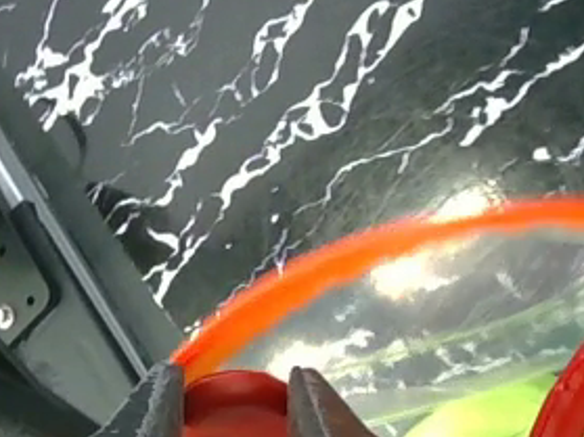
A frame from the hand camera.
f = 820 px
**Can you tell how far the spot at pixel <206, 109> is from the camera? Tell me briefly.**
That's 17.9 in.

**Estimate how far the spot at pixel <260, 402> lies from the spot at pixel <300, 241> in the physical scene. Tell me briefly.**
About 10.6 in.

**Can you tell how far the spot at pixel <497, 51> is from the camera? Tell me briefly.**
Maybe 15.3 in.

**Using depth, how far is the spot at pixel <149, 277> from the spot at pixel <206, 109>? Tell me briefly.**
I'd say 3.8 in.

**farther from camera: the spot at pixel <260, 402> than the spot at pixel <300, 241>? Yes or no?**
no

